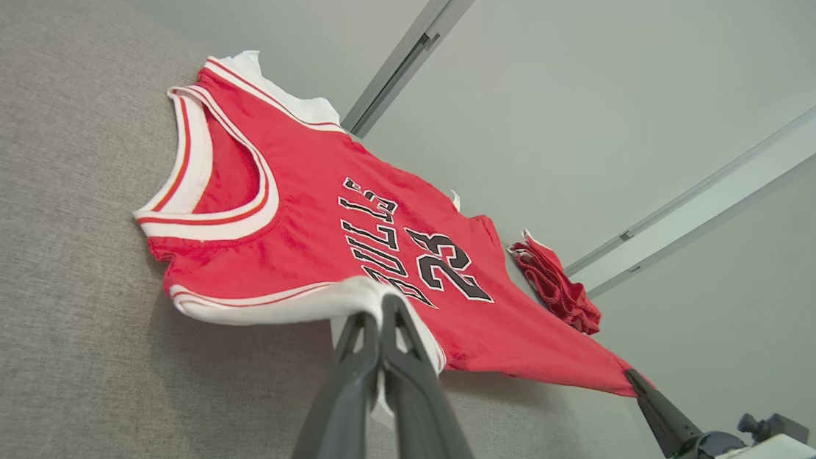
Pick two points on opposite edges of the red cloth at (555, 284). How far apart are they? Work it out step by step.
True span ≈ 19.2 cm
Edges: (520, 242), (595, 332)
Apparent span = √((595 - 520)² + (332 - 242)²) = 117 px
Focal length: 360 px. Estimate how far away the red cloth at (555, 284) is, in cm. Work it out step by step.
Depth = focal length × true span / apparent span = 360 × 19.2 / 117 = 59.1 cm
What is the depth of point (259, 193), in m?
0.26
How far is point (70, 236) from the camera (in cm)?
17.0
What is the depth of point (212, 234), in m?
0.21
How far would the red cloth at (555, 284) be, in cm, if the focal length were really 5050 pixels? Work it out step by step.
Depth = focal length × true span / apparent span = 5050 × 19.2 / 117 = 828.7 cm
